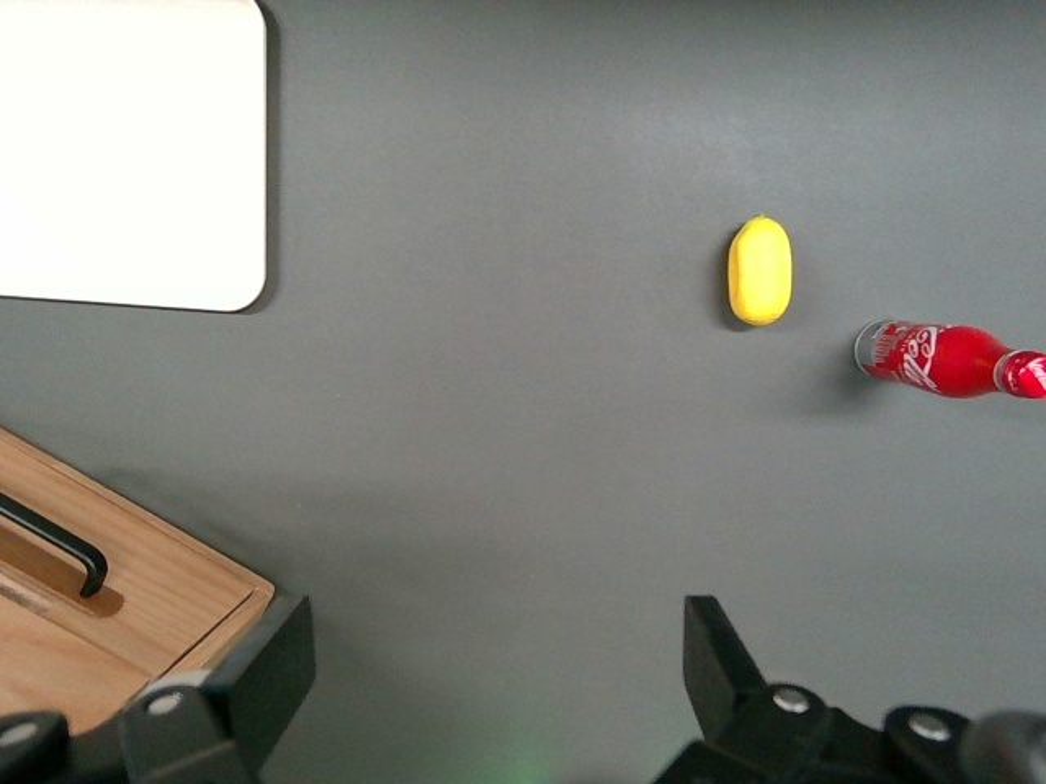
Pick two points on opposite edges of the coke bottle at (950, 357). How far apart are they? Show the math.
Physical size ~ 4.9 cm
Endpoints: (948, 395), (953, 325)
Size in pixels = sqrt((953 - 948)**2 + (395 - 325)**2) = 70 px
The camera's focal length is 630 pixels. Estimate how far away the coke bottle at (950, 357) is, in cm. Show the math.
Distance = focal length * physical size / size in pixels = 630 * 4.9 / 70 = 44.1 cm
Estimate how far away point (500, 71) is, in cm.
51.2
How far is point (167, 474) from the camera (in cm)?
57.3
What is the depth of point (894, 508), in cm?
56.0
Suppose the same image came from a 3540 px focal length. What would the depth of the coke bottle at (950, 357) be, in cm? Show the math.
Distance = focal length * physical size / size in pixels = 3540 * 4.9 / 70 = 247.8 cm
